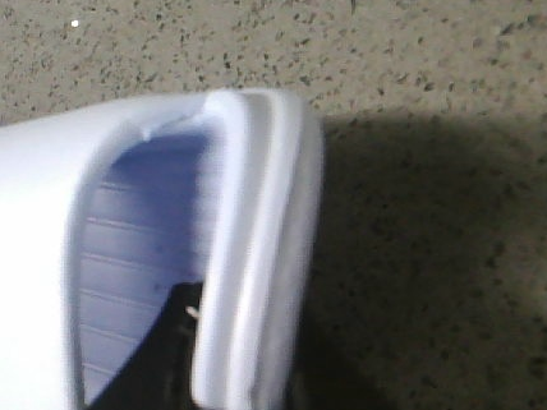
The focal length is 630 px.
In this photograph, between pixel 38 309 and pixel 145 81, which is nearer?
pixel 38 309

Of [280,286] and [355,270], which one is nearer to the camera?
[280,286]

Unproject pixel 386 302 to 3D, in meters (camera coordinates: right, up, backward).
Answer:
(0.027, -0.023, -0.158)

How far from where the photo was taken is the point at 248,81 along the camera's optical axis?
0.647ft

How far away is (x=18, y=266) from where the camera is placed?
118 millimetres

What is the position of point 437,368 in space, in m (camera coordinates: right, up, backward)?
(0.036, -0.036, -0.148)

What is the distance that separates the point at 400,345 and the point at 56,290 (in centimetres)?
8.1

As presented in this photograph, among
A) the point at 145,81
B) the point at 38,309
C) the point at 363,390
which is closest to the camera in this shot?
the point at 363,390

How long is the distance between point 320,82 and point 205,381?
11.4cm

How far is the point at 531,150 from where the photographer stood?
0.486 feet

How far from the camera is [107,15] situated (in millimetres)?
245

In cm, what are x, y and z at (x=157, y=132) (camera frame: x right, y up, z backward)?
(-2.2, 1.4, -11.6)

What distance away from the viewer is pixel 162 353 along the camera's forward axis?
0.09 m

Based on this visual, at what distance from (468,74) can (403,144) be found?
2.3 cm

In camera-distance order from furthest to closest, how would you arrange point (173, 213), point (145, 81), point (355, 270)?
point (145, 81)
point (355, 270)
point (173, 213)

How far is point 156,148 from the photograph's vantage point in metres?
0.13

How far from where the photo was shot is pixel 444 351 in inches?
5.84

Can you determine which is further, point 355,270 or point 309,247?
point 355,270

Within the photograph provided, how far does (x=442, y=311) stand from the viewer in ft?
0.49

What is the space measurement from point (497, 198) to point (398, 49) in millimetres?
49

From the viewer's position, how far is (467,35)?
6.39 inches

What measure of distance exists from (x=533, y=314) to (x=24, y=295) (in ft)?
0.34
